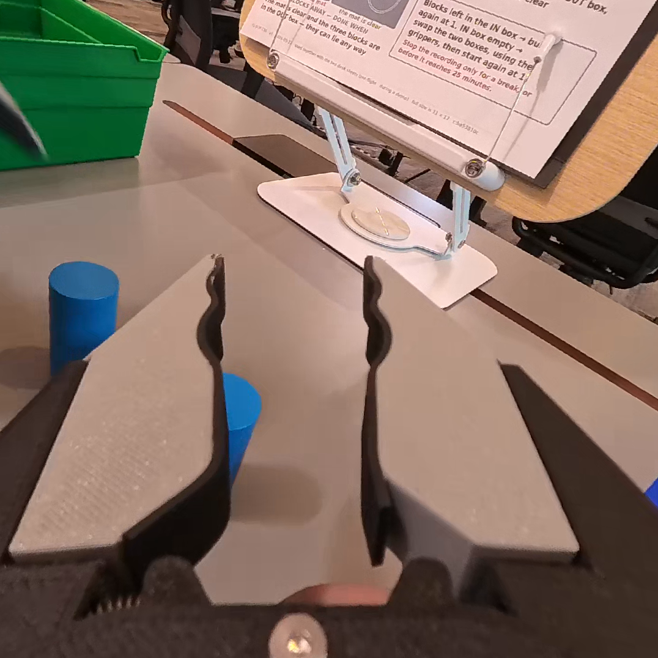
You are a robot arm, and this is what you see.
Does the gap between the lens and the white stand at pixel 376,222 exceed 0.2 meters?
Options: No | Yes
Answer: Yes
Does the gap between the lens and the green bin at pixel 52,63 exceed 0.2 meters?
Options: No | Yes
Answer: Yes
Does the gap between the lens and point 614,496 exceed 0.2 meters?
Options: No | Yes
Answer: No
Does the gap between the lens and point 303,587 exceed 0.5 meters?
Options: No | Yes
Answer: No
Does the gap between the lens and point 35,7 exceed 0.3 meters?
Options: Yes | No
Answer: Yes
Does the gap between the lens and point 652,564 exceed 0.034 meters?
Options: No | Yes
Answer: Yes
